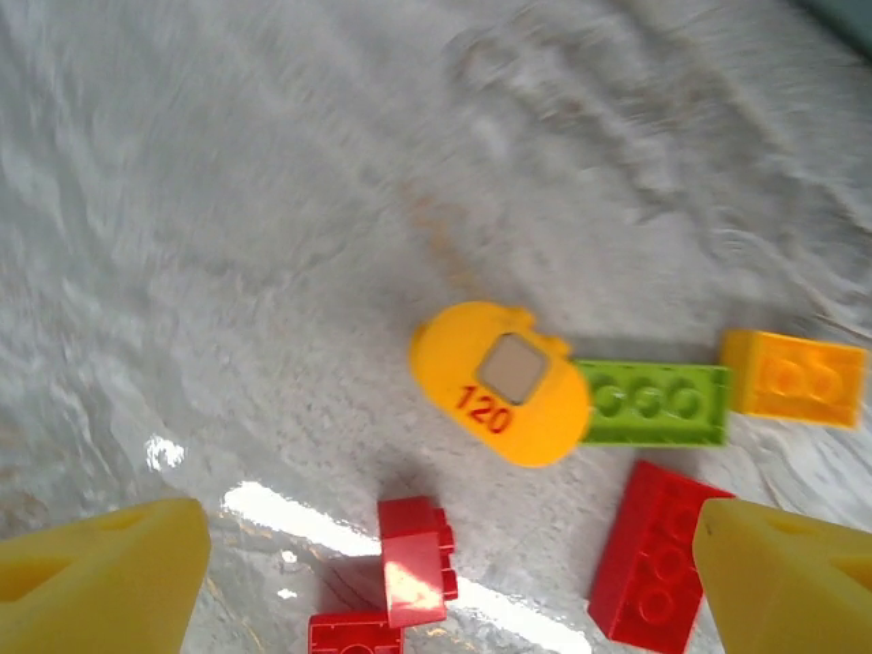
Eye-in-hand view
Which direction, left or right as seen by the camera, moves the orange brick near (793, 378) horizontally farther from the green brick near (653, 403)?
right
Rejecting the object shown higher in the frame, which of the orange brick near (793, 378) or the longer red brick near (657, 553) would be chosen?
the longer red brick
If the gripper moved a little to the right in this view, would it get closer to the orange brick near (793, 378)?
yes
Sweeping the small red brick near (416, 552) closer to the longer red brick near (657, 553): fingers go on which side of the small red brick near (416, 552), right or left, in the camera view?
left
